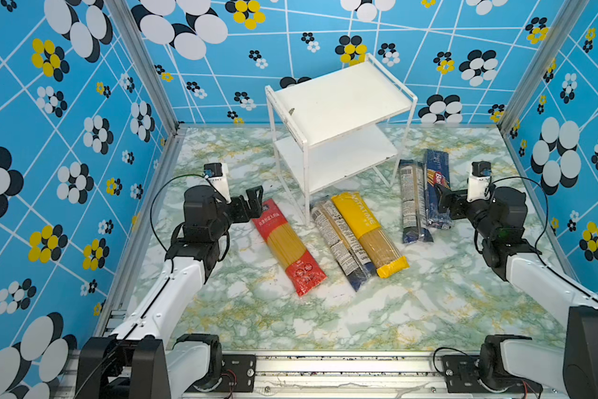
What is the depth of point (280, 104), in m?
0.77
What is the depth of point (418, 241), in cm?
93.0
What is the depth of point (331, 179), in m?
0.88
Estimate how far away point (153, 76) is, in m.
1.08
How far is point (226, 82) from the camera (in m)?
1.14
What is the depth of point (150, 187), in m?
1.13
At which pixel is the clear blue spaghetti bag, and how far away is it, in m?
(331, 226), 0.942 m
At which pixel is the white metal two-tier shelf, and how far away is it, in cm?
(330, 127), 76.6 cm
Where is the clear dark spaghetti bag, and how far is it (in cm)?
(413, 227), 93.8 cm
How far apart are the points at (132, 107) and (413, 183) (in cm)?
86.3
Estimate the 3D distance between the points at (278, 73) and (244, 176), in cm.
34.5
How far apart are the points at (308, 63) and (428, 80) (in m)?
0.39
